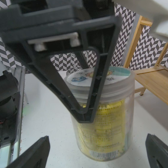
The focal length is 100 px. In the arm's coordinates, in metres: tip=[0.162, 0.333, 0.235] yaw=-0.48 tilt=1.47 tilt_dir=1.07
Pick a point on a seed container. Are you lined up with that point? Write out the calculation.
Seed container: pixel (107, 128)
Where the gripper would land if it went straight down: (92, 140)
Gap right in the picture: about 0.013 m
Gap up in the picture: about 0.007 m
Picture right, in the arm's axes = (cos(yaw), sin(yaw)) = (cos(-0.48), sin(-0.48)) = (0.887, -0.462)
Picture up, in the arm's axes = (-sin(yaw), cos(yaw)) = (0.462, 0.887)
Move = gap right * picture right + gap up * picture up = 0.013 * (0.887, -0.462) + 0.007 * (0.462, 0.887) = (0.015, 0.000) m
New position = tip + move = (0.162, 0.333) + (0.015, 0.000) = (0.177, 0.333) m
Distance to move = sqrt(0.015^2 + 0.000^2) = 0.015 m
Lined up (within 0.02 m)? 0.015 < 0.02, so yes
